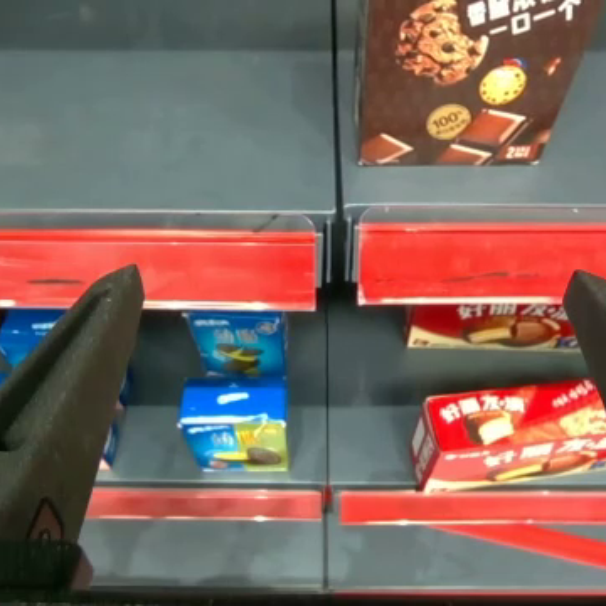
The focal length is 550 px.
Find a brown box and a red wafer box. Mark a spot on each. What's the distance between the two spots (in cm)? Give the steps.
Brown box: pixel (468, 61), depth ≈ 22.5 cm
Red wafer box: pixel (499, 436), depth ≈ 50.8 cm
Difference across the image ≈ 24.7 cm
Depth difference = 50.8 − 22.5 = 28.3 cm
Total distance = √(difference across the image² + depth difference²) = √(24.7² + 28.3²) = 37.6 cm
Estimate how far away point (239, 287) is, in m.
0.265
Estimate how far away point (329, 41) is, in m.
0.345
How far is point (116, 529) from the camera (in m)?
0.745
